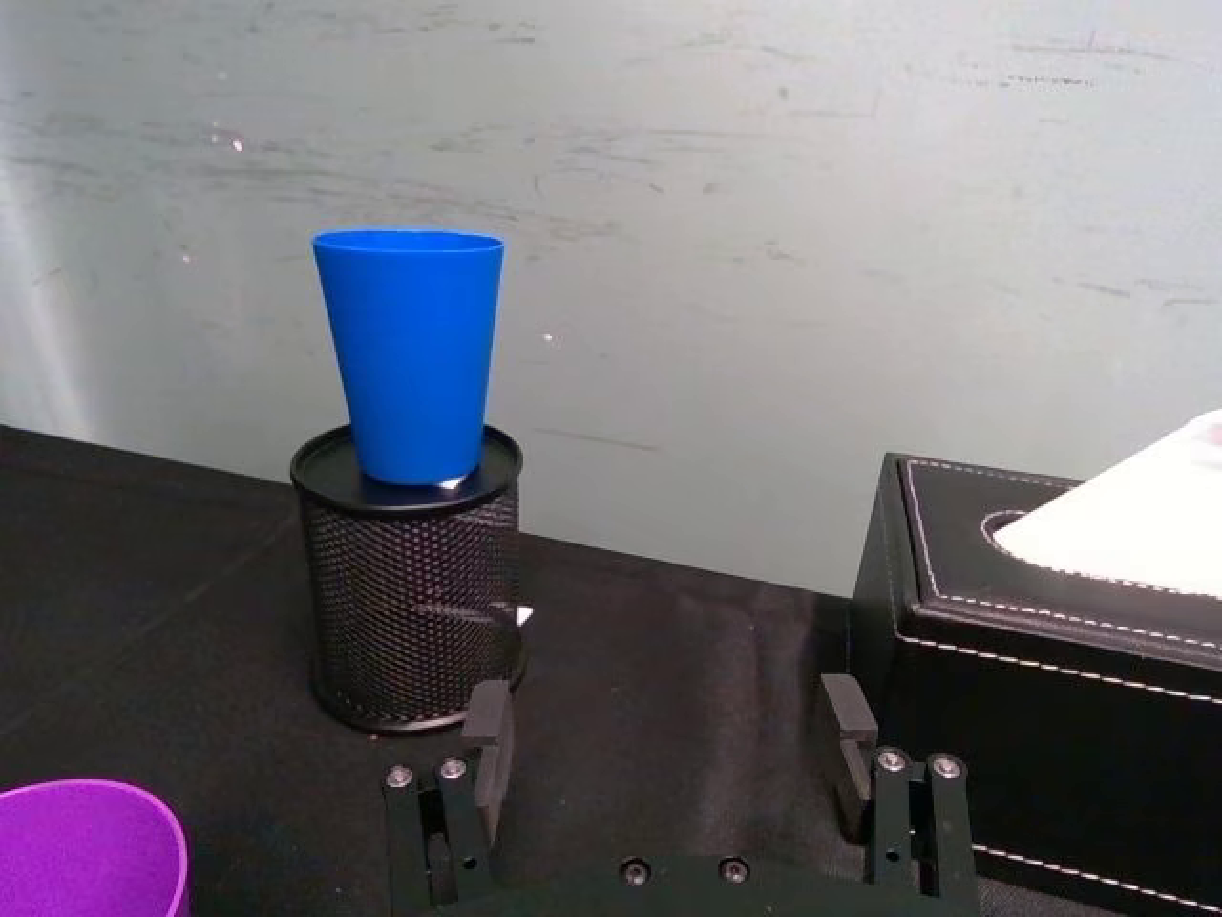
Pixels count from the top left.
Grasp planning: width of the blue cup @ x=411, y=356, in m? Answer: 0.051 m
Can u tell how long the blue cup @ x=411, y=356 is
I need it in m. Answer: 0.094 m
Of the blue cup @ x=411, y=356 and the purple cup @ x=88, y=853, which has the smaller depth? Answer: the purple cup
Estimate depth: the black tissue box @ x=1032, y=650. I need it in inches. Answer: 8.3 in
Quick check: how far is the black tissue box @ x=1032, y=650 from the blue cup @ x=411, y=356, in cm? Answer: 20.6 cm
